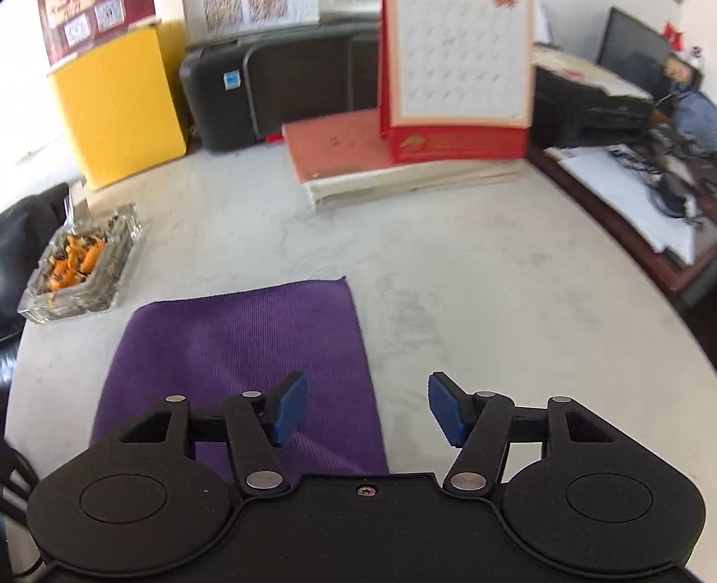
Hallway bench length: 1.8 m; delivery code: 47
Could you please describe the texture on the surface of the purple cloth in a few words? Fine, ribbed lines
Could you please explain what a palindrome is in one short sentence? A palindrome is a word or phrase that reads the same forwards and backwards.
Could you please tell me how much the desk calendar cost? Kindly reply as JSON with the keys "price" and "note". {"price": null, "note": "I can't tell the price from the photo."}
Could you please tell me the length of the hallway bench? The hallway bench is 1.8 m long.
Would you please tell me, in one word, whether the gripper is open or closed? Open
Calculate the distance from the towel at 241,365 to the calendar at 458,81. Round it. My estimate is 34 centimetres.
How far is the pale table at 477,272 away from the ashtray at 79,267? Round it. The distance is about 42 centimetres.
